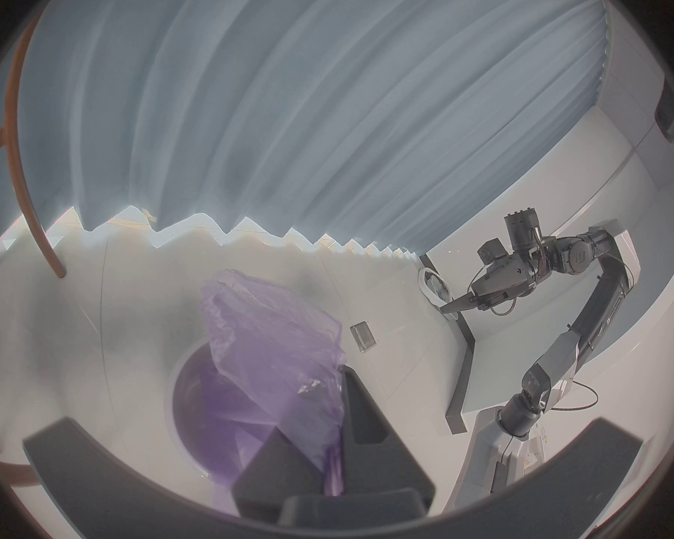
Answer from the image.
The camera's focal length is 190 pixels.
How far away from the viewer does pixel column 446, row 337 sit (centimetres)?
I'd say 142 cm.
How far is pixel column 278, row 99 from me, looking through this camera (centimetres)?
Around 33 cm.
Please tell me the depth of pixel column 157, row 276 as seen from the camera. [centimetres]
40 cm or so.
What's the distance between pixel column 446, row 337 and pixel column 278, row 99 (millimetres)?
It's about 1769 mm.
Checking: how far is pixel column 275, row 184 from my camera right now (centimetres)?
It's 59 cm away.
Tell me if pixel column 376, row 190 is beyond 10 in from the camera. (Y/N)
Y.
